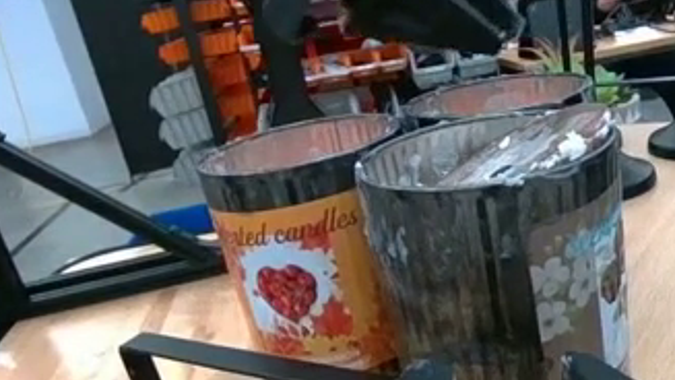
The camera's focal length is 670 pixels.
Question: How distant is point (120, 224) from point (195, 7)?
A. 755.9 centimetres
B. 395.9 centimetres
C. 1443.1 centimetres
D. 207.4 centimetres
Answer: D

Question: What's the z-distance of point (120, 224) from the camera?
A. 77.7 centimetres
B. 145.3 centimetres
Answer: A

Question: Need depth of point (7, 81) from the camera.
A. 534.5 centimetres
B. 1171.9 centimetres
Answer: A

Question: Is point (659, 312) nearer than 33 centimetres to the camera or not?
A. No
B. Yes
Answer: B

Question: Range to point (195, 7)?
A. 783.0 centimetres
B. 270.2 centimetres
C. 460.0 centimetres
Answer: B

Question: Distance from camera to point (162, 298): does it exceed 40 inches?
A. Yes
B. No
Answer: B

